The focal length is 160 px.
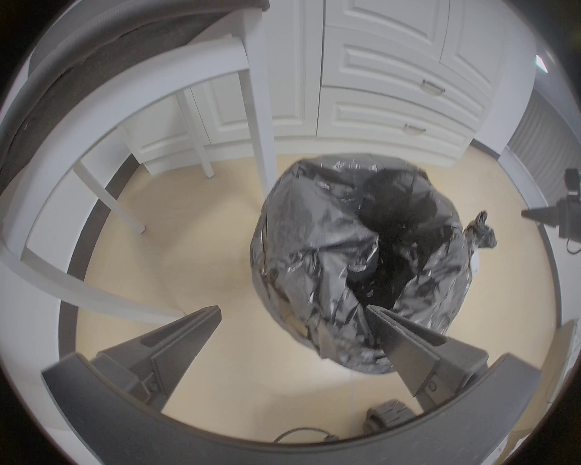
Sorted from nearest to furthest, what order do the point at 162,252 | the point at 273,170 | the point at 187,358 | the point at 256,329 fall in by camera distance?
the point at 187,358, the point at 273,170, the point at 256,329, the point at 162,252

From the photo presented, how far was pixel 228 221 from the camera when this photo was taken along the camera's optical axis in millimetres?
440

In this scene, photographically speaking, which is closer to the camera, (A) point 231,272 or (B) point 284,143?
(A) point 231,272

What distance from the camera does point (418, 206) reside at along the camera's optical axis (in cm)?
17.5

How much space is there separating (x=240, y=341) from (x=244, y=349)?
0.019 m

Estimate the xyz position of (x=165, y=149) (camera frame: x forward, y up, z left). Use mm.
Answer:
(489, 344, 512)

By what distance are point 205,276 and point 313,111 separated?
59.3cm

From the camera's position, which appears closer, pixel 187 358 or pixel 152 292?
pixel 187 358

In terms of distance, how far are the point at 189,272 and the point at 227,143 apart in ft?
1.568

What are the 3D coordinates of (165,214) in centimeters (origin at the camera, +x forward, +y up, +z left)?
(46.4, 6.6, 44.4)

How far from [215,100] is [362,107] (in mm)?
485

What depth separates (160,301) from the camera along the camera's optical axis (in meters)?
0.321

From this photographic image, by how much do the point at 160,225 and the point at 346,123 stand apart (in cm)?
74.0

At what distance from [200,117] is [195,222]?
363 mm

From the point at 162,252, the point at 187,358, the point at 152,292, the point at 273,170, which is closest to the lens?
the point at 187,358

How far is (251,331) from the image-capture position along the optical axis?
297 mm

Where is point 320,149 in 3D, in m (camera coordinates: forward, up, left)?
(0.573, 0.334, -0.118)

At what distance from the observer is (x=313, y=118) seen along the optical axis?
45.9 cm

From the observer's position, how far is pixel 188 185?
53.1cm

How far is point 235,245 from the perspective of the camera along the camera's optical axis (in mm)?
401

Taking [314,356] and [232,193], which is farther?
[232,193]

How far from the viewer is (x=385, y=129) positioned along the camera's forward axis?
0.472 metres

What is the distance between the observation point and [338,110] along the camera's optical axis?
1.409ft
